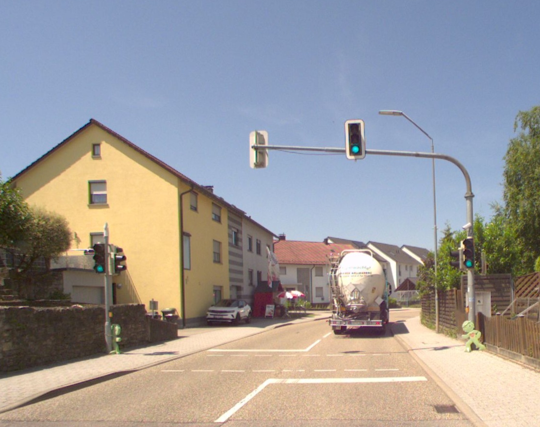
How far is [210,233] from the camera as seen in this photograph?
101 ft

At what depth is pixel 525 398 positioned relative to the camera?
230 inches

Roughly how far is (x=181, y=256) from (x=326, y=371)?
16865 millimetres

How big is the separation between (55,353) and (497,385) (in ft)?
33.6

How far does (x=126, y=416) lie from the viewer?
21.9 ft

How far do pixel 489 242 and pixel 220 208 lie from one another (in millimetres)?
20393

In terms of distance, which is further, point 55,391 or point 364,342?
point 364,342

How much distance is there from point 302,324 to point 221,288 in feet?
19.7

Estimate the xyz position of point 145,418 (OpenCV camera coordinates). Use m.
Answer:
(-1.67, 2.78, 6.52)

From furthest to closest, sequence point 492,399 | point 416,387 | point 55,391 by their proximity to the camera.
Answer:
point 55,391 → point 416,387 → point 492,399

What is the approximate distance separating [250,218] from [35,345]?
3082 cm

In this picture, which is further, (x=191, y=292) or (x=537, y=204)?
(x=191, y=292)

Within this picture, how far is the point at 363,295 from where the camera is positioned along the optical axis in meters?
19.5

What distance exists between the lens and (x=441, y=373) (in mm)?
8731

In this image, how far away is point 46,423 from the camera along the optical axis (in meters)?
6.51

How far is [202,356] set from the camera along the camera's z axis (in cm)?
1400

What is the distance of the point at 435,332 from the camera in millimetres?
19488

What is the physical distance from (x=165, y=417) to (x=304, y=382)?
3.09m

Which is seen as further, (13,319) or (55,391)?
(13,319)

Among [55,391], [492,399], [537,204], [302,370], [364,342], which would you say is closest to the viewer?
[492,399]

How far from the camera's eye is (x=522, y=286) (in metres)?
15.2

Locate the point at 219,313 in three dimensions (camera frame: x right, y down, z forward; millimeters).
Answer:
(-2692, 5601, 27052)

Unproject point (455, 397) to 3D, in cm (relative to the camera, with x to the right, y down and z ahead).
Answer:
(285, 276, 653)
